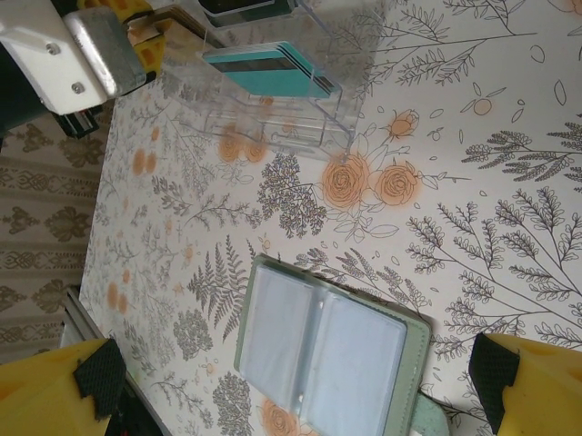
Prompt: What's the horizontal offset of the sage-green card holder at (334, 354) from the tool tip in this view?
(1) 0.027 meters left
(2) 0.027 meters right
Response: 2

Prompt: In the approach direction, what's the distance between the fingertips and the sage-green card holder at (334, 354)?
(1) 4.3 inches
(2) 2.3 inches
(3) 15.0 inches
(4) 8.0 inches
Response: 1

